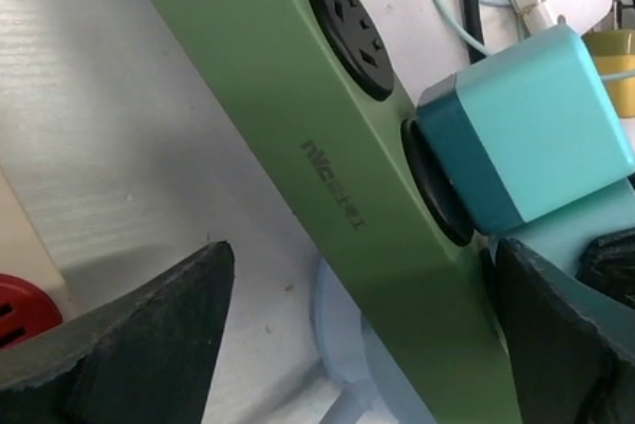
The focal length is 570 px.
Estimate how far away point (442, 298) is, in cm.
13.5
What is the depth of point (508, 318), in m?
0.136
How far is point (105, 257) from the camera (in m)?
0.165
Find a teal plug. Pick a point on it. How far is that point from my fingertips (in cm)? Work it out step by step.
Where the fingertips would meet: pixel (365, 249), depth ≈ 14.8 cm
Teal plug: pixel (524, 132), depth ≈ 13.5 cm
Ahead = object depth - fingertip depth = 13.5 - 14.8 = -1.3 cm
Right of the fingertips ≈ 3.9 cm
Down from the fingertips ≈ -3.0 cm
Distance = √(ahead² + right² + down²) = √((-1.3)² + 3.9² + (-3.0)²) = 5.1 cm
